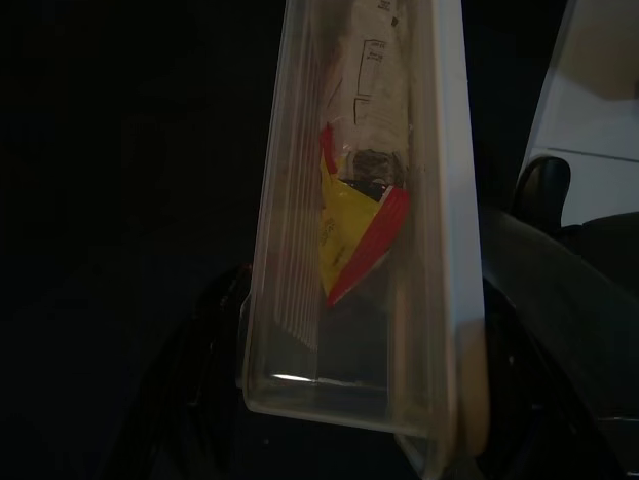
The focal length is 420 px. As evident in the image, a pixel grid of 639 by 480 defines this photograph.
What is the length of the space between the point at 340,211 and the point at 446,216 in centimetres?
3.6

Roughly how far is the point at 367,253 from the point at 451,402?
53mm

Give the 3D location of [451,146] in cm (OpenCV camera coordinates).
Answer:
(3.4, -2.4, 10.4)

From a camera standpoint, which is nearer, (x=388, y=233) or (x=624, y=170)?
(x=388, y=233)

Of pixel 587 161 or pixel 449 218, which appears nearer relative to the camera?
pixel 449 218

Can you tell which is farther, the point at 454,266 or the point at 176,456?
the point at 454,266

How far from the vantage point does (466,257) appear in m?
0.095

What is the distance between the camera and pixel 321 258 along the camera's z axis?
130 millimetres

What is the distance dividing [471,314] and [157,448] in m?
0.065

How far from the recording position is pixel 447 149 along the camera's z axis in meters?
0.103

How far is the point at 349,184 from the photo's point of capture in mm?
132

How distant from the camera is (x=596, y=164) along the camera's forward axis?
605mm

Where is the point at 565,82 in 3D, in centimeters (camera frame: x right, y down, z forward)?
(35.2, -22.4, 58.2)

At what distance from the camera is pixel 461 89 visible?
11.3 centimetres

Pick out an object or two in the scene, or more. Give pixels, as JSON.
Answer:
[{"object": "clear plastic box", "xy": [360, 228]}]

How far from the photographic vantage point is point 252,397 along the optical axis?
101mm

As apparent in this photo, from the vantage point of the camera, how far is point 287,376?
11.1 cm

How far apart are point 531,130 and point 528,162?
0.051 meters
